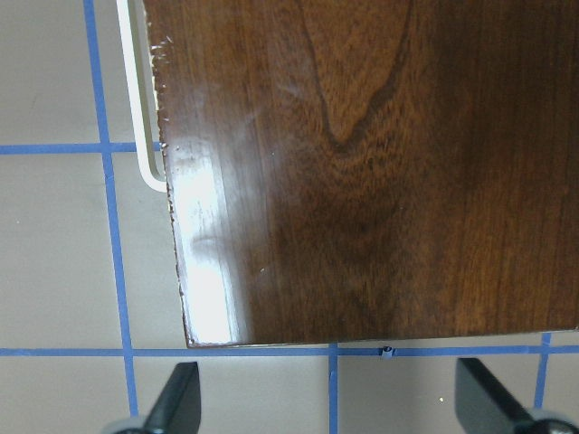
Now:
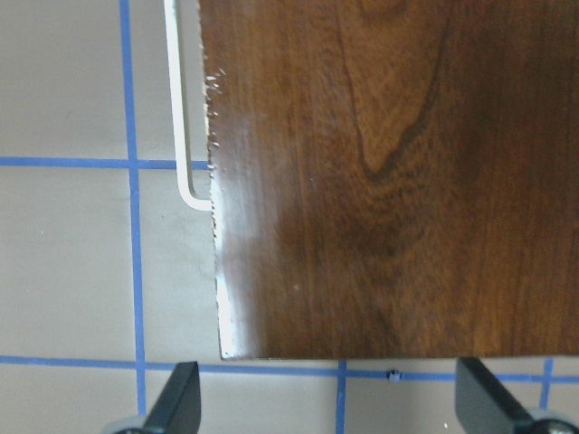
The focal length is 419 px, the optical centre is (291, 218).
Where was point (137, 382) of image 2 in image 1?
[125, 368]
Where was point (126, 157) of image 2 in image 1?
[98, 141]
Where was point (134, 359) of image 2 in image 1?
[121, 346]
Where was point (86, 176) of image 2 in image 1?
[58, 162]
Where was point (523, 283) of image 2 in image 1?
[507, 256]
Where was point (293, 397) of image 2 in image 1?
[284, 378]
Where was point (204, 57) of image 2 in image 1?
[148, 24]
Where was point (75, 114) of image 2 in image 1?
[41, 96]
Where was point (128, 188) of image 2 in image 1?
[103, 172]
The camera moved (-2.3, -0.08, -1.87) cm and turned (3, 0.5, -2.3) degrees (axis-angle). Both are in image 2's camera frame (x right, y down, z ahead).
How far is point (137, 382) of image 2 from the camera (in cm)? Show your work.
Same point in image 1: (125, 368)
Lens distortion: small
Without the rotation = (125, 368) rotated by (-3, -0.5, 2.3) degrees = (111, 387)
Parallax in x = 111 − 137 = -26 px
Pixels from centre = 111 − 291 = -180 px
Depth = (focal length × move right − pixels from centre × move ahead) / parallax = (419 × (-2.3) − (-180) × (-1.87)) / (-26) = (-963.7 − 336.6) / (-26) = -1300.3 / (-26) = 50.0 cm
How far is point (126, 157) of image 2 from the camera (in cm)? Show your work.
Same point in image 1: (98, 141)
Lens distortion: small
Without the rotation = (98, 141) rotated by (-3, -0.5, 2.3) degrees = (98, 156)
Parallax in x = 98 − 126 = -28 px
Pixels from centre = 98 − 291 = -193 px
Depth = (focal length × move right − pixels from centre × move ahead) / parallax = (419 × (-2.3) − (-193) × (-1.87)) / (-28) = (-963.7 − 360.91) / (-28) = -1324.61 / (-28) = 47.3 cm
